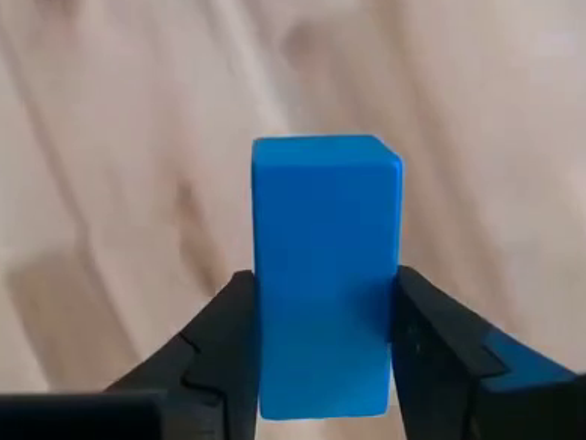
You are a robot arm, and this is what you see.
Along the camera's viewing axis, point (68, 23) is 7.4 inches out.
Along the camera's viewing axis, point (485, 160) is 7.2 inches out.
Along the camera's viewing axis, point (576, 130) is 7.1 inches out.
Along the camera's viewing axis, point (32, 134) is 7.5 inches out.
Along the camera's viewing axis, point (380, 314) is 3.7 inches out.
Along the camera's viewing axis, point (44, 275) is 7.7 inches out.
